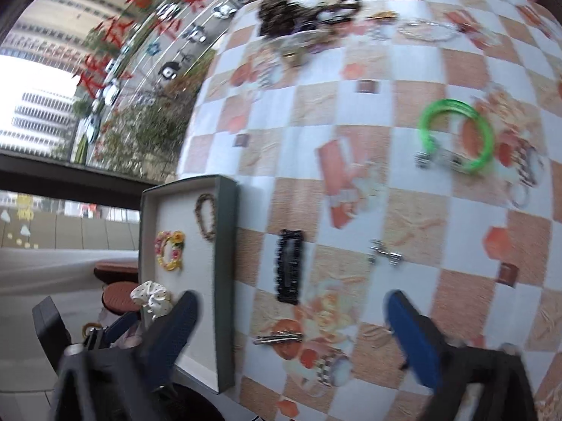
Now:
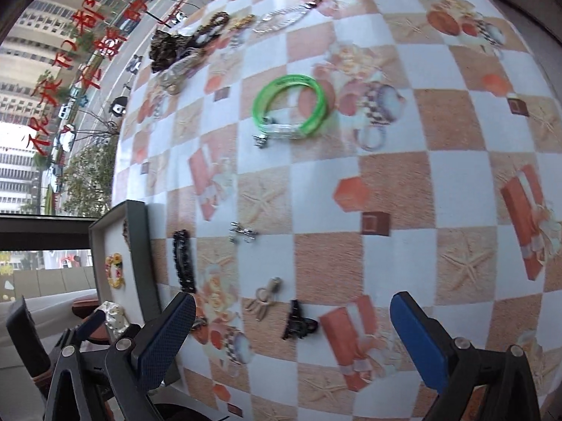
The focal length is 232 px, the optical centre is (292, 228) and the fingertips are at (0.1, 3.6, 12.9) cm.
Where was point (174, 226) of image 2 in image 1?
[282, 221]
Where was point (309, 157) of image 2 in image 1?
[468, 195]
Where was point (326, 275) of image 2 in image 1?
[458, 313]
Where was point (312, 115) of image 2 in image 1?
[482, 155]
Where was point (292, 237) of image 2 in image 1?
[439, 271]
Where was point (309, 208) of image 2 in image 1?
[461, 246]
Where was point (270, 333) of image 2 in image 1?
[383, 361]
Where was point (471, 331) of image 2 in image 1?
[536, 373]
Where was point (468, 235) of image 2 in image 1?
[558, 297]
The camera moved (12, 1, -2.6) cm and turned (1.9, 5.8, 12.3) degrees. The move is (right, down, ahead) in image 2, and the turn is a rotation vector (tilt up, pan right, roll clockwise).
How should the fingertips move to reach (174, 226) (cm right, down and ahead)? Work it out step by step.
Same point in image 1: (282, 221)
Lens distortion: too large to triangulate
Depth: about 28.1 cm
Right of the camera: about -15.7 cm
Down from the camera: about -0.4 cm
From the fingertips = (right, down, depth) - fingertips = (-15.7, -0.4, 28.1) - (0.1, 3.6, 12.9) = (-15.8, -4.0, 15.2) cm
Between the fingers? no
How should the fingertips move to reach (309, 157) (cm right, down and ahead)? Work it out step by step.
Same point in image 1: (468, 195)
Lens distortion: too large to triangulate
Depth: about 21.0 cm
Right of the camera: about 1.6 cm
Down from the camera: about -6.7 cm
From the fingertips = (right, down, depth) - fingertips = (1.6, -6.7, 21.0) - (0.1, 3.6, 12.9) = (1.5, -10.3, 8.1) cm
Between the fingers? no
